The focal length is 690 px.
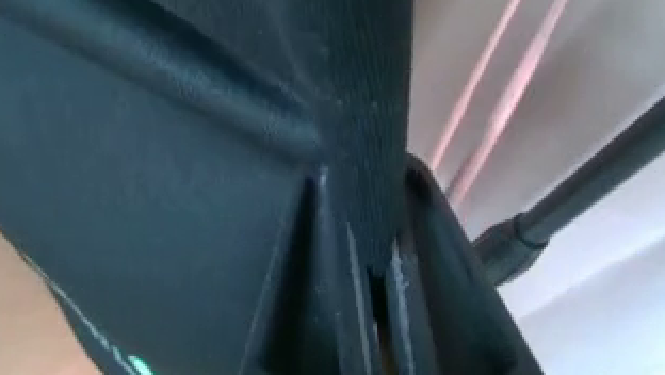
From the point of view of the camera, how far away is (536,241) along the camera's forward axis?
393 mm

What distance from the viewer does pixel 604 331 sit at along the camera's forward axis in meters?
0.805

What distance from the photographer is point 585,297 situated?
84.0 cm

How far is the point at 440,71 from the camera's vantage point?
32.95 inches

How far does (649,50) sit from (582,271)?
320 mm

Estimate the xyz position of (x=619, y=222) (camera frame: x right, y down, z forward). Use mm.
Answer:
(307, 38, 748)

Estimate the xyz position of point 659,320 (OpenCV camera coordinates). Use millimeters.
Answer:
(341, 139, 724)

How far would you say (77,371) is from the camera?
1.084 metres

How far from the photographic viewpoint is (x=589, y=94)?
67.3cm

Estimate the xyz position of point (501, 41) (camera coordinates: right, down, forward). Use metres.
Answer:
(0.181, -0.156, 0.745)

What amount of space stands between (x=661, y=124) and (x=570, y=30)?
0.410 metres

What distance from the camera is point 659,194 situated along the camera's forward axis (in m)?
0.687

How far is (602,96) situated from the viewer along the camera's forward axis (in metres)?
0.655

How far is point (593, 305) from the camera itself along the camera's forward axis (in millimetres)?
823
